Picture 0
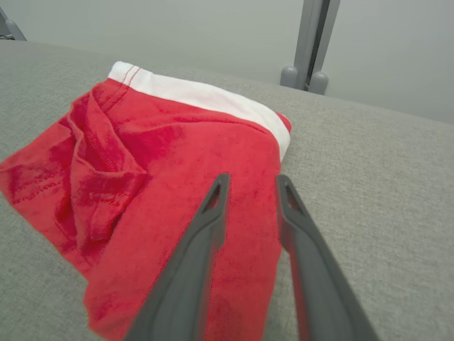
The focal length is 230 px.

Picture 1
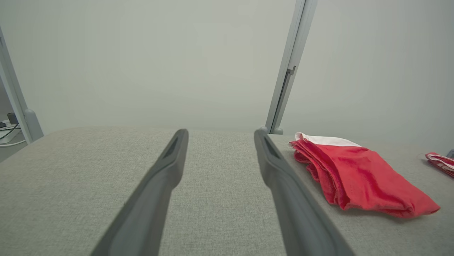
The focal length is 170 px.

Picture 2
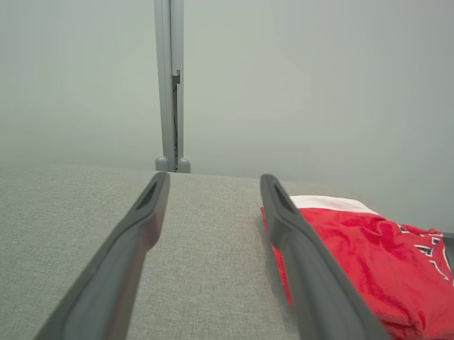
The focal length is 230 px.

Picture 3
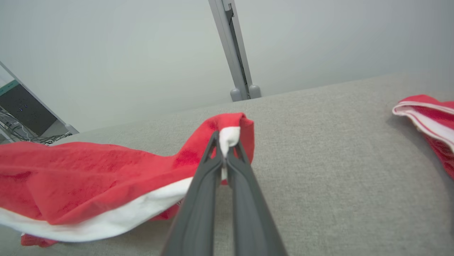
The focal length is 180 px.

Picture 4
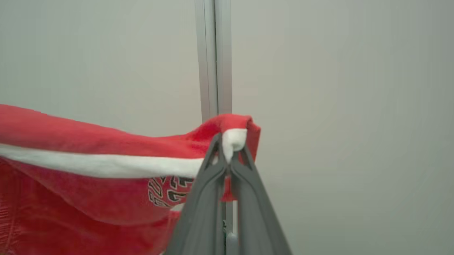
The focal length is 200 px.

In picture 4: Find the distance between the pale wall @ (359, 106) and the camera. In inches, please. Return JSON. {"estimate_in": 15.2}
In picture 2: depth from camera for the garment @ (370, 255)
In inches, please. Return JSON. {"estimate_in": 9.0}
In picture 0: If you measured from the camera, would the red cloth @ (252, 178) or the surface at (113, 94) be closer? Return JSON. {"estimate": "red cloth @ (252, 178)"}
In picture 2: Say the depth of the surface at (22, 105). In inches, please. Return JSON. {"estimate_in": 25.8}
